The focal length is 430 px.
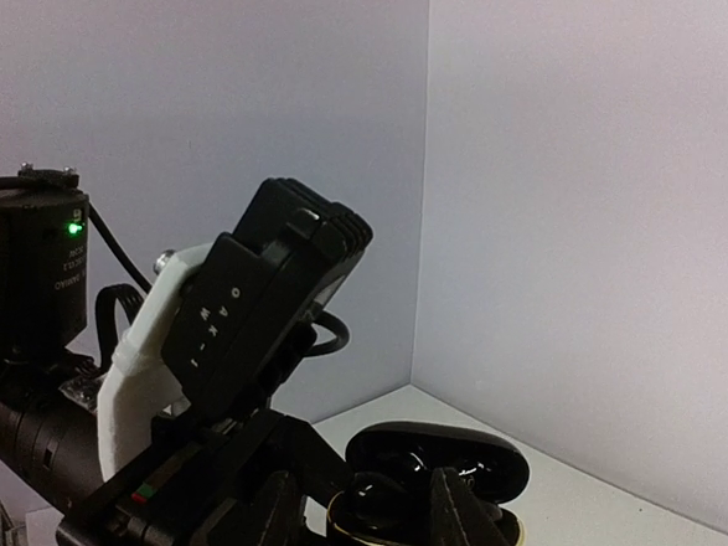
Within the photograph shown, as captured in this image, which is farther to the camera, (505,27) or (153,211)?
(505,27)

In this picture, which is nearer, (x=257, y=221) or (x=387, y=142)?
(x=257, y=221)

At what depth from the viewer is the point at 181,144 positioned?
1.495 ft

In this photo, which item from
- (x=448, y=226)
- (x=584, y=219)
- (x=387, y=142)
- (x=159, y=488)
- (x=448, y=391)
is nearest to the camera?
(x=159, y=488)

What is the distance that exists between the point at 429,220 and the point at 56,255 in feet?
2.183

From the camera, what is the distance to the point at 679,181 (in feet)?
1.369

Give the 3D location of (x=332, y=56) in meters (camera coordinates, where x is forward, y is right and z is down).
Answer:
(0.557, -0.045, -0.310)

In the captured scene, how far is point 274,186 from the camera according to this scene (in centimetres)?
8.3

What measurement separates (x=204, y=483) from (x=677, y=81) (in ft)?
1.944

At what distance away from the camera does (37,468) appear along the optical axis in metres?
0.106

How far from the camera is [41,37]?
315 mm

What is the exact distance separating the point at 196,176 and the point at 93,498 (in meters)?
0.450

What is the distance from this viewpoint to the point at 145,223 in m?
0.449

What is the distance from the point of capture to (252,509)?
0.243 ft

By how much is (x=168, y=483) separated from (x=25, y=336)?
0.073 meters

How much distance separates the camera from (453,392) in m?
0.762

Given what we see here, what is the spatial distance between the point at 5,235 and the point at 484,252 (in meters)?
0.643

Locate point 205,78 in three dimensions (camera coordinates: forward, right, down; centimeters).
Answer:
(45.2, -19.0, -23.2)

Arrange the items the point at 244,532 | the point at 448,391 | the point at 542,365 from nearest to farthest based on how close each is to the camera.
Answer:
the point at 244,532, the point at 542,365, the point at 448,391

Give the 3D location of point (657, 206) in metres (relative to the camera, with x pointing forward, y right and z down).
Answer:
(0.445, 0.369, -0.084)

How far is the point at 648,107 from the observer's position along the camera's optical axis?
0.427 m

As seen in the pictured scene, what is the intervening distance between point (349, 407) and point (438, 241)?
1.091ft

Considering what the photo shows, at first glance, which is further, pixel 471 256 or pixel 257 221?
pixel 471 256
